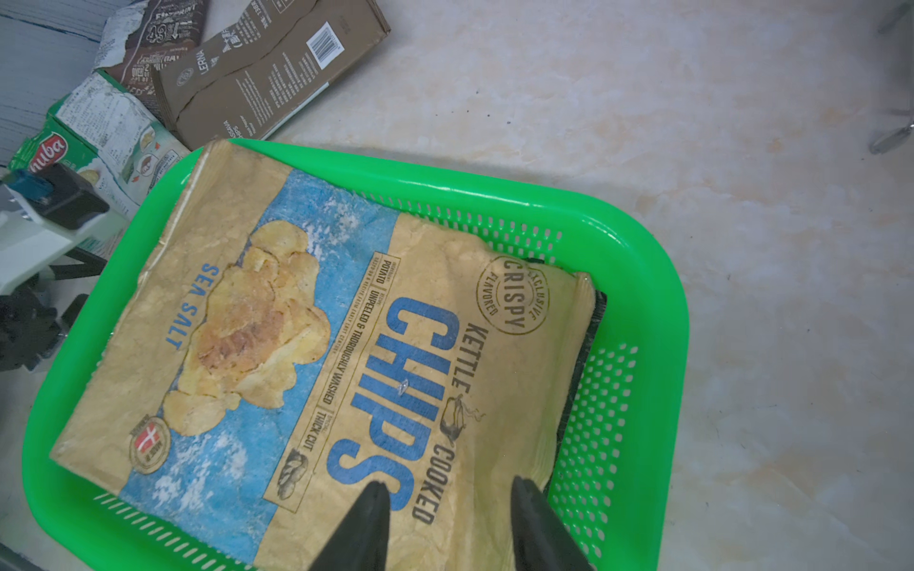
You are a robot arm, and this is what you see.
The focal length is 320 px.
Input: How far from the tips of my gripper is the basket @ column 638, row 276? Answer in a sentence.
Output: Right now, the basket @ column 638, row 276 is 0.140m from the gripper tips.
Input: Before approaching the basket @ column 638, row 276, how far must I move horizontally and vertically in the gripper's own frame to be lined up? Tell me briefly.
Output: It's 0.099m to the right and 0.024m up.
